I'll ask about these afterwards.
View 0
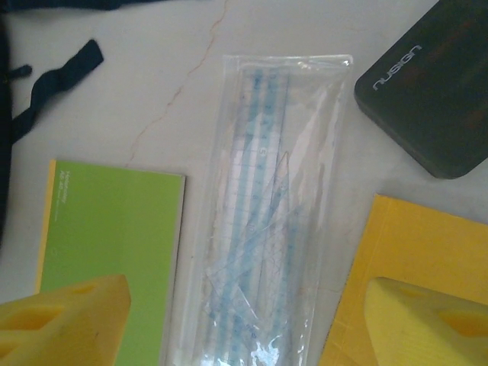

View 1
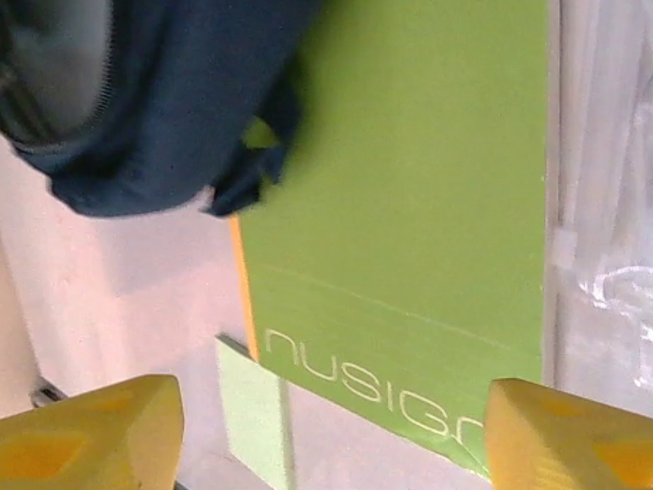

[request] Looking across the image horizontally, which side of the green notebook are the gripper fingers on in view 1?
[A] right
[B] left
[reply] B
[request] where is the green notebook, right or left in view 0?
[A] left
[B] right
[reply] A
